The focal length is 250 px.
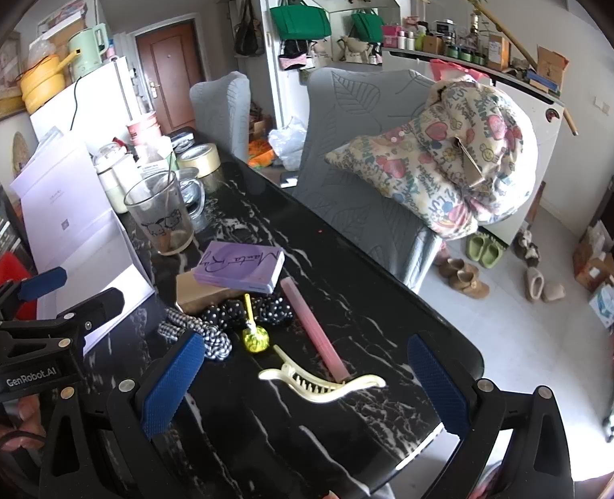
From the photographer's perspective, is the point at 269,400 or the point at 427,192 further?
the point at 427,192

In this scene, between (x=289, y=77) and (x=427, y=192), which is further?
(x=289, y=77)

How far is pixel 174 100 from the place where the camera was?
2.842m

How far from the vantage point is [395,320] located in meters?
0.247

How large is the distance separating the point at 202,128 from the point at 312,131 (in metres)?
0.532

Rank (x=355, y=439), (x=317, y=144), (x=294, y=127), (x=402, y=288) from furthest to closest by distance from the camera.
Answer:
1. (x=294, y=127)
2. (x=317, y=144)
3. (x=402, y=288)
4. (x=355, y=439)

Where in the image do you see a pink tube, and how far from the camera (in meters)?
(313, 330), 0.233 meters

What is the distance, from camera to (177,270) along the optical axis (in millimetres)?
322

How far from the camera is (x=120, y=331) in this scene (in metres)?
0.252

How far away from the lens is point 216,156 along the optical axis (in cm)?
53.2

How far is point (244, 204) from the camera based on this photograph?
1.365 ft

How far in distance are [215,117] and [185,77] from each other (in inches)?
128.50

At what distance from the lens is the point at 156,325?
259 millimetres

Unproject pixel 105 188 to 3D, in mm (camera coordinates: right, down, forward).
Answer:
(-431, -137, 388)

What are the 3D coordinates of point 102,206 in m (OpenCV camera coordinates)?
(-0.401, -0.089, 0.357)

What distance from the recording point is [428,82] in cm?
34.9

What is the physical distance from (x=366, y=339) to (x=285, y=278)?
4.48 inches

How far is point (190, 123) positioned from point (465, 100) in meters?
4.021

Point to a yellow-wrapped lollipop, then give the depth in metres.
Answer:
(256, 337), 0.218 metres
